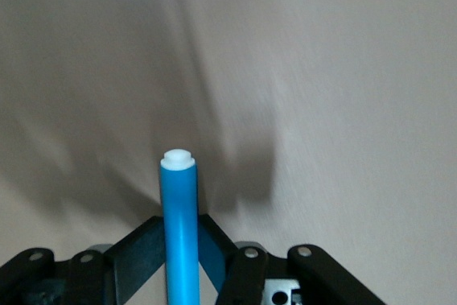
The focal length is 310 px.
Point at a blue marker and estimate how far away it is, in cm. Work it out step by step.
Pixel: (179, 176)
Opposite edges: (164, 227), (197, 227)
Apparent size = 197 - 164 = 33 px
Real size ≈ 1.4 cm
Distance = focal length · real size / apparent size = 310 · 1.4 / 33 = 13.2 cm
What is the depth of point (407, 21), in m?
0.124
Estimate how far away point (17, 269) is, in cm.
9.5
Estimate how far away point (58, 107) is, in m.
0.132
